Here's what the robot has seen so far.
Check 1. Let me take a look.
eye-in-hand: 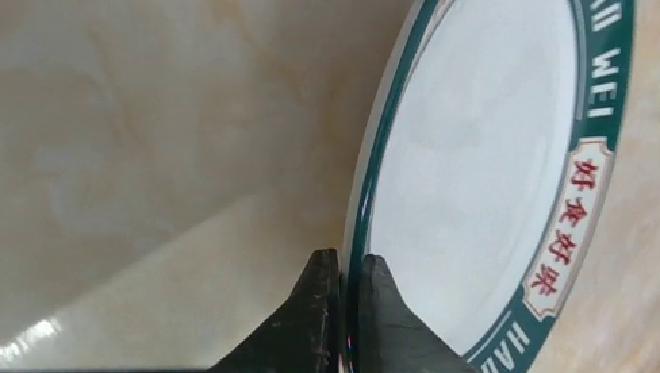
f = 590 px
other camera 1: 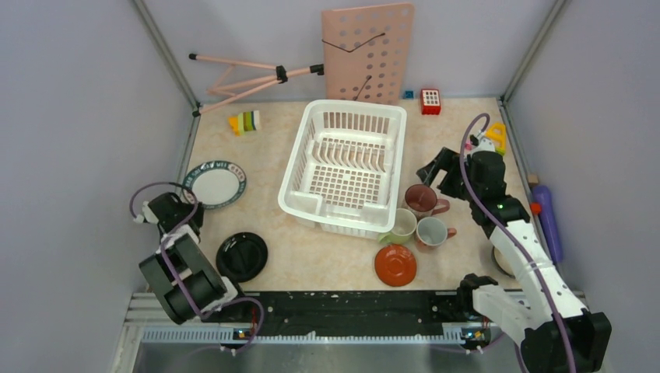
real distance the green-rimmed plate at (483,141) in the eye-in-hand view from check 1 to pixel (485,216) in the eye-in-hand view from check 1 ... 31 mm
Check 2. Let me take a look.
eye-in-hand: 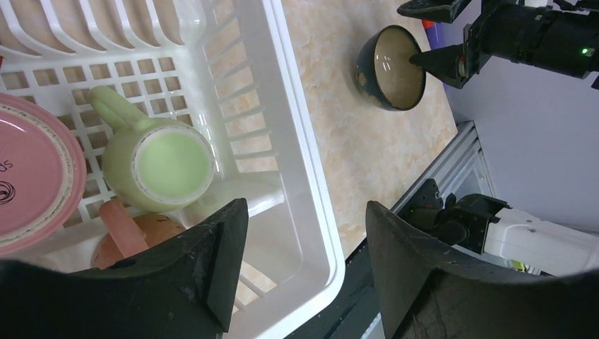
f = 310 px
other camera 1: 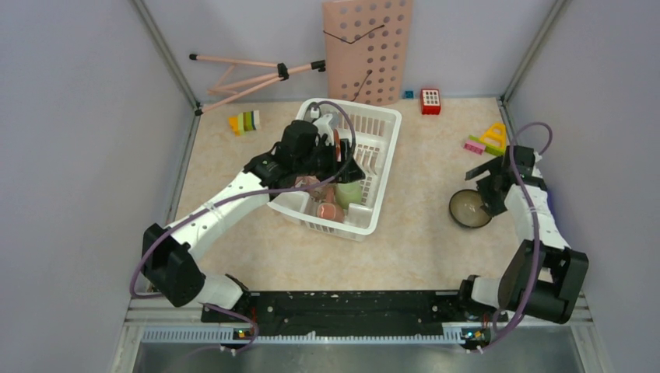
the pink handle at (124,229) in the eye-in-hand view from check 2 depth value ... 199 mm
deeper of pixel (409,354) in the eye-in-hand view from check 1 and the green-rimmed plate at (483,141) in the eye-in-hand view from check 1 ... The green-rimmed plate at (483,141) in the eye-in-hand view from check 1
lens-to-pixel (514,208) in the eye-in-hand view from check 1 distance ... 228 mm
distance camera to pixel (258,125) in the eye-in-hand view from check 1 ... 162 mm
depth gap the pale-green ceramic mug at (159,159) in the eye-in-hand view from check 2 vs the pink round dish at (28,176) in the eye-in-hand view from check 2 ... 50 mm
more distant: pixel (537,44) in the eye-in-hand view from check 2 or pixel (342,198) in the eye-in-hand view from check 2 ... Pixel (342,198) in the eye-in-hand view from check 2
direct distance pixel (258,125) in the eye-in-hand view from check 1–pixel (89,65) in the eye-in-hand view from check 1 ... 47 mm
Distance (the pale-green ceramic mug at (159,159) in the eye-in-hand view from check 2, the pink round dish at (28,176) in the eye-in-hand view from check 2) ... 69 mm
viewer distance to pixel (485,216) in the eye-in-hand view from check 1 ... 215 mm
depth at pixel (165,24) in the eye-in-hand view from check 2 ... 304 mm
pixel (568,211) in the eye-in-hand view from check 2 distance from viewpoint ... 667 mm
